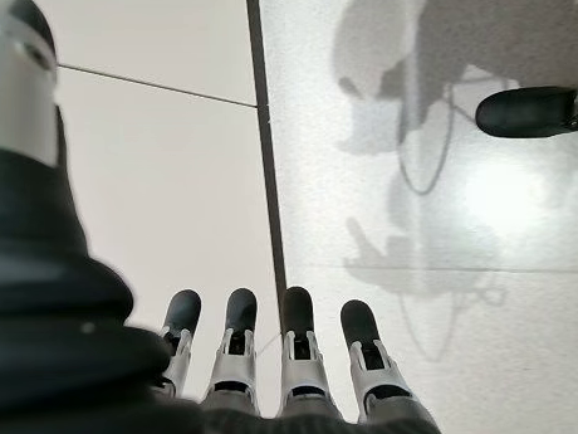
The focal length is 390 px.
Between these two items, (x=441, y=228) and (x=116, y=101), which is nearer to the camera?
(x=116, y=101)

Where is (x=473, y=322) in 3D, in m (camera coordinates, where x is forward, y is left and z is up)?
(0.617, -0.270, -0.157)

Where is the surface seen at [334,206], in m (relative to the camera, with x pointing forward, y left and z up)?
(0.656, -0.074, 0.016)

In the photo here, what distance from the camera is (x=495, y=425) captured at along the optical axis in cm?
62.1

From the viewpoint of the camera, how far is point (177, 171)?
45.8 cm

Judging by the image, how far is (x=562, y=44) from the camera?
1.802 feet

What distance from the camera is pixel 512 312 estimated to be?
601mm

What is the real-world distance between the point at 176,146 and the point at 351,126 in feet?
0.970

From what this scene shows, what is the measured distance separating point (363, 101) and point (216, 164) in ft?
0.842

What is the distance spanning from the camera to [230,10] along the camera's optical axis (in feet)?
1.866

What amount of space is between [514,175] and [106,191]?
0.531 m

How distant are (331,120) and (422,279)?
0.288 metres

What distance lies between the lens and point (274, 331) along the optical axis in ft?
2.141

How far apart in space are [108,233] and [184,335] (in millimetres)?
287

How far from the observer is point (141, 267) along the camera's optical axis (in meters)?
0.404

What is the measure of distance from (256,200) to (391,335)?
30.7 centimetres

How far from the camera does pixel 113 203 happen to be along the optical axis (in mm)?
376

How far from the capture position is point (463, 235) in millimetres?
609

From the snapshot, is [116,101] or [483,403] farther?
[483,403]

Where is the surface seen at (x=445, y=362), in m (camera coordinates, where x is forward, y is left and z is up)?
(0.634, -0.237, -0.224)

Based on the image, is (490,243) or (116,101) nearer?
(116,101)
